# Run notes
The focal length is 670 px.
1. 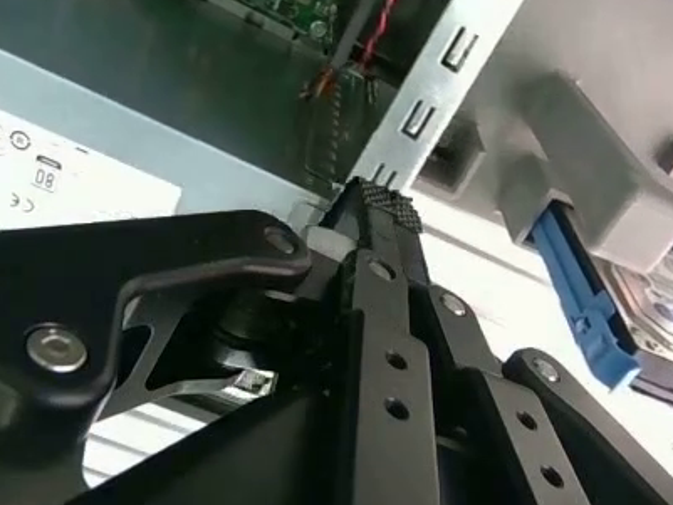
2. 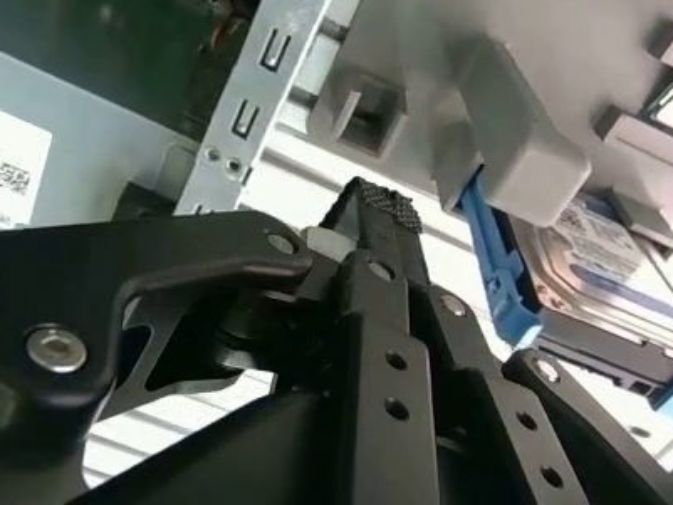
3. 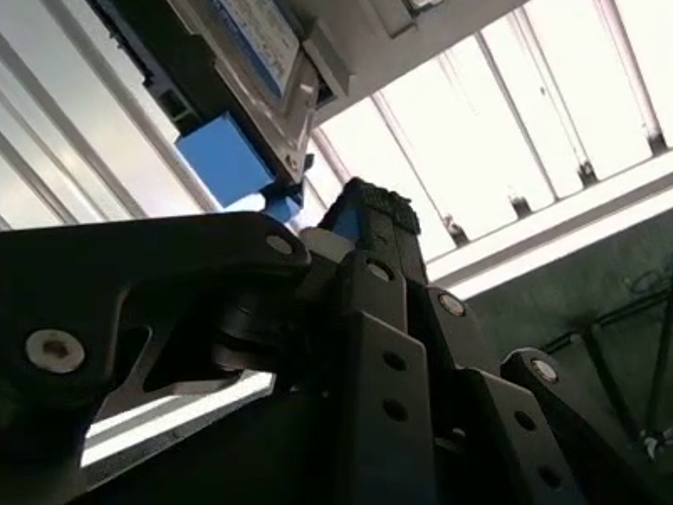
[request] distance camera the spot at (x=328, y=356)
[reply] 10.0 centimetres.
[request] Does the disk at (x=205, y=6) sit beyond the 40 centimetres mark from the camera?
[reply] No.
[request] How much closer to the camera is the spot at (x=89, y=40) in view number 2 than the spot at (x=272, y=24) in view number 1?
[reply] 9.6 centimetres.
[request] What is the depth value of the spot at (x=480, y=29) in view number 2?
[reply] 33.7 centimetres.
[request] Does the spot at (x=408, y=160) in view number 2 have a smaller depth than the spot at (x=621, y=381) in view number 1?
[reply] No.
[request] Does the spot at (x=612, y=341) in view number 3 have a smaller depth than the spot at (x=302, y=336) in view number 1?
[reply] No.
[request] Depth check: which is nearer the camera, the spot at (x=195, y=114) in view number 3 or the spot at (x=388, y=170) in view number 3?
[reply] The spot at (x=195, y=114) in view number 3.
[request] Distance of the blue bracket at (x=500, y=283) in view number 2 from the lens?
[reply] 26.3 centimetres.
